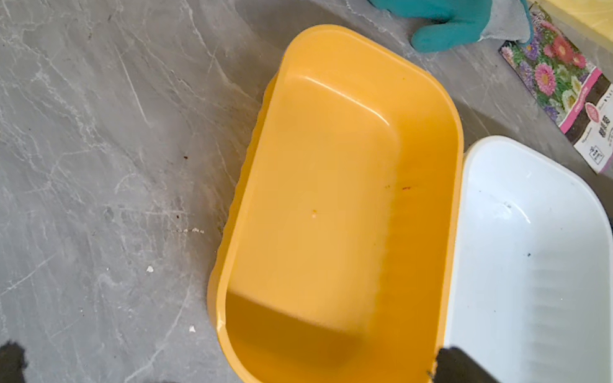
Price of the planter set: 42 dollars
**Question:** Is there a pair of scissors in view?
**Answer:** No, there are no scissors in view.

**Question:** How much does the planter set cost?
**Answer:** The planter set costs 42 dollars.

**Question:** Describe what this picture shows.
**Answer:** A yellow-orange plastic container and a white one sit side by side on a grey marbled surface, with part of a teal glove and a packet printed with colourful flowers near the top right.

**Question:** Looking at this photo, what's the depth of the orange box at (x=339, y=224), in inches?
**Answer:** 14.5 inches.

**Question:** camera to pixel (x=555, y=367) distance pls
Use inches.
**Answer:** 16.9 inches.

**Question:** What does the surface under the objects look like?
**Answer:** It is a grey, marble-patterned surface with lighter veins and a few specks of debris.

